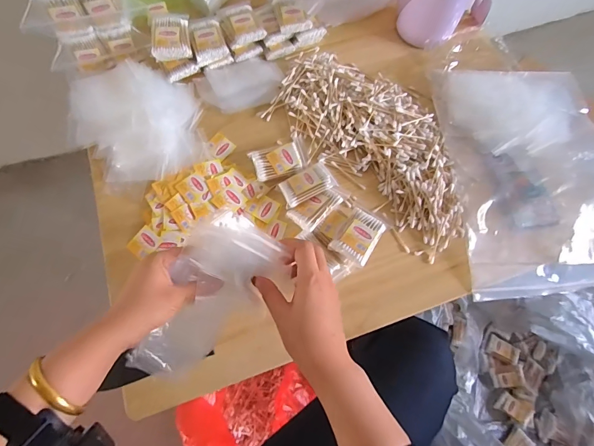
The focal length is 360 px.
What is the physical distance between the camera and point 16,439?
295 millimetres

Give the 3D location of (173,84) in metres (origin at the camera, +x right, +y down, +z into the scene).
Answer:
(-0.213, -0.237, 0.585)

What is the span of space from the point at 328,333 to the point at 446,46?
23.28 inches

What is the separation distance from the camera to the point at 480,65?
660 millimetres

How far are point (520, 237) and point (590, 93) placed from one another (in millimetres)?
986

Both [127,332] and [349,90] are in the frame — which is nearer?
[127,332]

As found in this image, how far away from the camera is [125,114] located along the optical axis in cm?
54.7

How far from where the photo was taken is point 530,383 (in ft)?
3.153

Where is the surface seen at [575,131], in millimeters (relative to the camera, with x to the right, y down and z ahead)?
(476, -159, 614)

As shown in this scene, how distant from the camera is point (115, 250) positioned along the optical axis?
52.6cm

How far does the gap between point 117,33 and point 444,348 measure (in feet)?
2.297

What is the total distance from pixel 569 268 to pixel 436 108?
0.319 meters

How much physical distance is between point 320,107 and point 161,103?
0.859 ft

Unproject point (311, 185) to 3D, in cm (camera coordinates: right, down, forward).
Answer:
(2.1, -5.9, 53.3)

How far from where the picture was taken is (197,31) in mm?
582

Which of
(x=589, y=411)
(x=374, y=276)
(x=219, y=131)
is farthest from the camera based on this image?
(x=589, y=411)

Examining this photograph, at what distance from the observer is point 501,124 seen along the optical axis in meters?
0.572

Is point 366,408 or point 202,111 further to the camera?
point 202,111

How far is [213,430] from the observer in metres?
0.682

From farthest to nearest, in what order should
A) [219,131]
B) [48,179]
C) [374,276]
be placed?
[48,179] → [219,131] → [374,276]

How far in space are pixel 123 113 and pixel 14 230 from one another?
73.5 cm

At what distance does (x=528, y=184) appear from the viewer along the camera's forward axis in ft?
1.838
